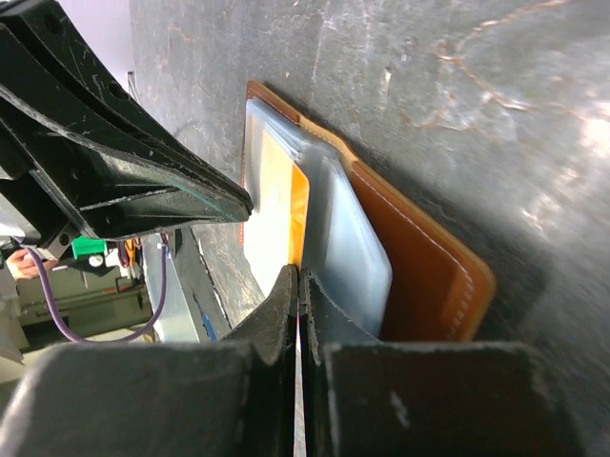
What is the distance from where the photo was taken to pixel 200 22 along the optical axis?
25.9 cm

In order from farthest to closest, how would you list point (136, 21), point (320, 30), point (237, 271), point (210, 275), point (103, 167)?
1. point (136, 21)
2. point (210, 275)
3. point (237, 271)
4. point (103, 167)
5. point (320, 30)

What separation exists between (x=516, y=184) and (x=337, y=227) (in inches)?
2.20

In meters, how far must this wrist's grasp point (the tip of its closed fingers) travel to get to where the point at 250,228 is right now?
0.068

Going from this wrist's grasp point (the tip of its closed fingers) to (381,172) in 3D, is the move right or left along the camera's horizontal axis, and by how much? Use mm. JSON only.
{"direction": "right", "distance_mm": 27}

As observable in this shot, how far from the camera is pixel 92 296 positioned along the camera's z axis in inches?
171.09

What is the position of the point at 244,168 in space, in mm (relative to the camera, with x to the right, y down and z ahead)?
(-32, -33, 204)

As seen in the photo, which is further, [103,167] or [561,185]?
[103,167]

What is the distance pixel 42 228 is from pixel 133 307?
488.4 centimetres

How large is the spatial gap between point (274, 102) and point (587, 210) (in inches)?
4.99

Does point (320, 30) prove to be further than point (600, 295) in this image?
Yes

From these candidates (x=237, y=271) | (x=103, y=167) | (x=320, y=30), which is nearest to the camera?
(x=320, y=30)

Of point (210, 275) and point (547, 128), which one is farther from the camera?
point (210, 275)

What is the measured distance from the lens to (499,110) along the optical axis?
8.3 cm

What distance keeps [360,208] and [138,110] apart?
0.397 feet

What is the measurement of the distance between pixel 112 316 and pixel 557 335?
501.3 cm

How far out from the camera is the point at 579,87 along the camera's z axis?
69 millimetres

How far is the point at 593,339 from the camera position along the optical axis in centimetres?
7.4

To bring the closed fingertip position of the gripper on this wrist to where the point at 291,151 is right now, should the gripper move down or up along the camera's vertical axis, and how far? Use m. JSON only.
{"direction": "up", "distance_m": 0.046}

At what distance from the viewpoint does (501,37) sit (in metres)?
0.080

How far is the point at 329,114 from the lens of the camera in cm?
14.1

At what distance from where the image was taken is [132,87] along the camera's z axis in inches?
25.70

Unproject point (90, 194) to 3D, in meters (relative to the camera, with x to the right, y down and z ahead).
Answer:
(-0.104, -0.017, 0.181)

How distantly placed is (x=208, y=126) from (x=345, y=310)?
21.0 centimetres

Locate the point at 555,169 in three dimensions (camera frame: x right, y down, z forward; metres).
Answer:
(0.051, -0.012, 0.075)

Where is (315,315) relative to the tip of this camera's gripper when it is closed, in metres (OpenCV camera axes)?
(0.005, 0.004, -0.056)

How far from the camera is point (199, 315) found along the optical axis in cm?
41.1
